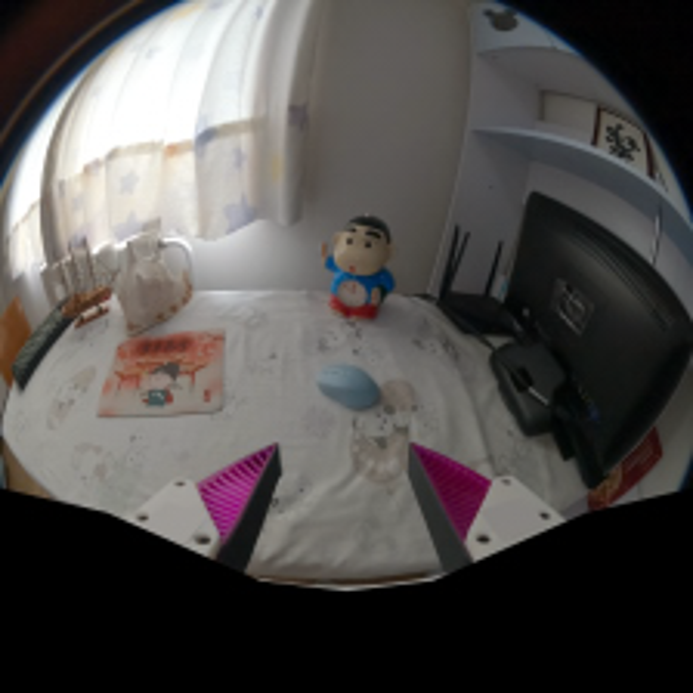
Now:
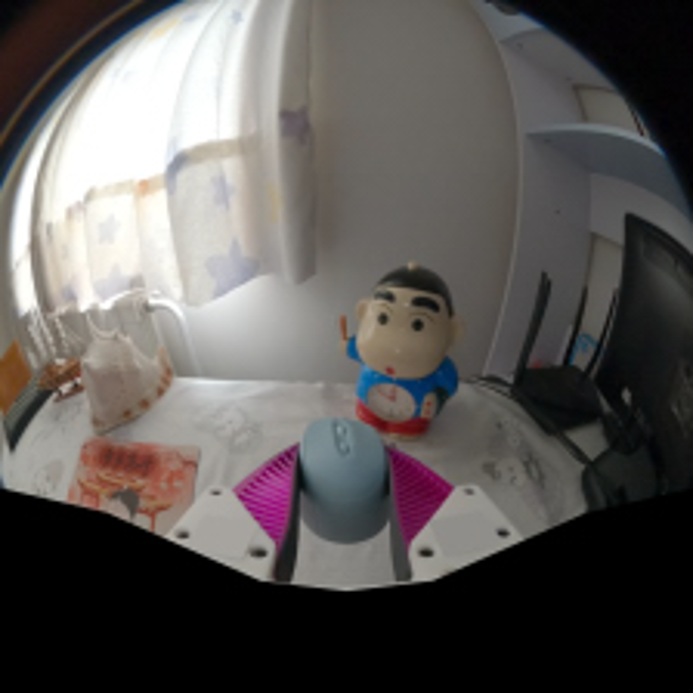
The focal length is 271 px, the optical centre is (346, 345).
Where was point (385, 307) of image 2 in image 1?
[351, 235]
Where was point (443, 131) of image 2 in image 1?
[406, 123]
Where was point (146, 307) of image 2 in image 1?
[160, 245]
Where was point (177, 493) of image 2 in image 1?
[211, 356]
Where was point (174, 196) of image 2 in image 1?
[203, 159]
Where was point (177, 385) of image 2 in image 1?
[197, 296]
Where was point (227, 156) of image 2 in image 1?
[243, 132]
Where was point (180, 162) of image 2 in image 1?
[211, 135]
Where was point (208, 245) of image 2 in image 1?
[227, 196]
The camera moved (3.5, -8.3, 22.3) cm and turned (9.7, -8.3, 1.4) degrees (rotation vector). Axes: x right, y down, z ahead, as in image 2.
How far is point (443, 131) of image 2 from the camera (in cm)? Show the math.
Same point in image 1: (406, 123)
Lens distortion: too large to triangulate
Depth: about 41.0 cm
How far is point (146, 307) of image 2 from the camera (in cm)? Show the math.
Same point in image 1: (160, 245)
Lens distortion: too large to triangulate
Depth: about 57.0 cm
